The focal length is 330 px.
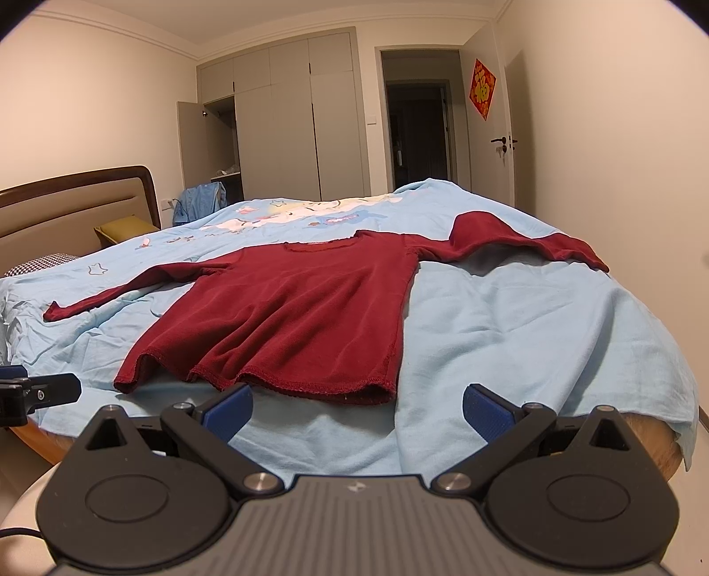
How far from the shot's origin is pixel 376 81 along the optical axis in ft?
8.51

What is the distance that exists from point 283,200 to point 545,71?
2120 millimetres

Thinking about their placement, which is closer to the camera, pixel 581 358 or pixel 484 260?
pixel 581 358

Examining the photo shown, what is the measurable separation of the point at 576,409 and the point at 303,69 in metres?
3.49

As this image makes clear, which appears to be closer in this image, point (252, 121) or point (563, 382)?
point (563, 382)

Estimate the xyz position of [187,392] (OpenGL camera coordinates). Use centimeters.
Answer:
(-17.4, -8.6, -29.2)

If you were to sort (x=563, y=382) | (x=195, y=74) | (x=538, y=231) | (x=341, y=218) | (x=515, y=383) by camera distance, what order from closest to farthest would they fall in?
(x=563, y=382), (x=515, y=383), (x=538, y=231), (x=341, y=218), (x=195, y=74)

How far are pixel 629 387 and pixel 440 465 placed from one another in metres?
0.18

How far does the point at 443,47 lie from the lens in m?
2.35

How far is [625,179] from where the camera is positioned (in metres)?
1.18

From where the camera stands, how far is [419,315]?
37.7 cm

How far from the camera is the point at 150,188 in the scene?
2.09 m

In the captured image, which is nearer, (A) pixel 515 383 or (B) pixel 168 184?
(A) pixel 515 383

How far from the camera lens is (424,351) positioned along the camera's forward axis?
0.30m

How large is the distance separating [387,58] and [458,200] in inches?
111.40

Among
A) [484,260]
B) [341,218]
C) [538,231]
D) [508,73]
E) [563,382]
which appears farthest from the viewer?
[508,73]

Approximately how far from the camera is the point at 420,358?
0.954 ft

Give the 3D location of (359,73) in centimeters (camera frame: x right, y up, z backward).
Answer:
(-0.1, 224.0, -257.6)

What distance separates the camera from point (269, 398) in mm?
282

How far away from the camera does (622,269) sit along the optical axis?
4.423 ft

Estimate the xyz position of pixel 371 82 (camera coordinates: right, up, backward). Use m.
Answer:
(0.113, 2.147, -2.602)

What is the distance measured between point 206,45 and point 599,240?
417.5 cm

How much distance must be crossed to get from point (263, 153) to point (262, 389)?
3.27 m
